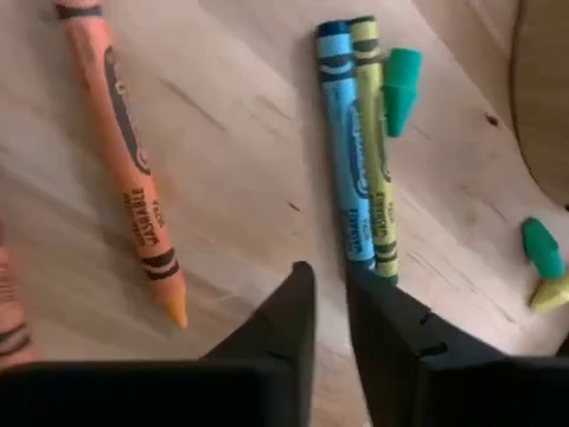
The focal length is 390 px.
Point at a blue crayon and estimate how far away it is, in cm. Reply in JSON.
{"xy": [333, 33], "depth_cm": 10.1}
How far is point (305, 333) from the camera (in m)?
0.067
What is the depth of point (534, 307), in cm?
17.2
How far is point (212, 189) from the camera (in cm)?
10.5
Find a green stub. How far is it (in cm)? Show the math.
Pixel: (404, 59)
Edge pixels: (392, 137), (406, 49)
Span in pixels = √((406 - 392)² + (137 - 49)²) = 89 px
True span ≈ 2.5 cm
Distance = focal length · true span / span in pixels = 390 · 2.5 / 89 = 11.0 cm
